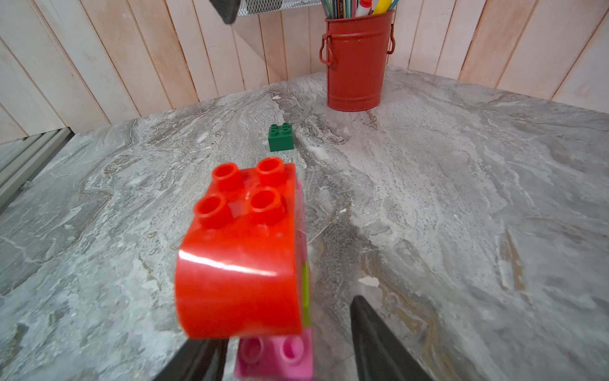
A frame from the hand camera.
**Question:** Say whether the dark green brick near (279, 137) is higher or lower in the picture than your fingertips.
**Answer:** The dark green brick near (279, 137) is higher in the picture.

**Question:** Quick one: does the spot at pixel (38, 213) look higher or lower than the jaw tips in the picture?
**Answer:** In the picture, the spot at pixel (38, 213) appears higher than the jaw tips.

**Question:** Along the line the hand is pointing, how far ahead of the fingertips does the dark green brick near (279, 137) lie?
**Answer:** Roughly 0.212 metres ahead of the tips.

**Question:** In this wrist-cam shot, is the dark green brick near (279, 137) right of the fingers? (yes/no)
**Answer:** No.

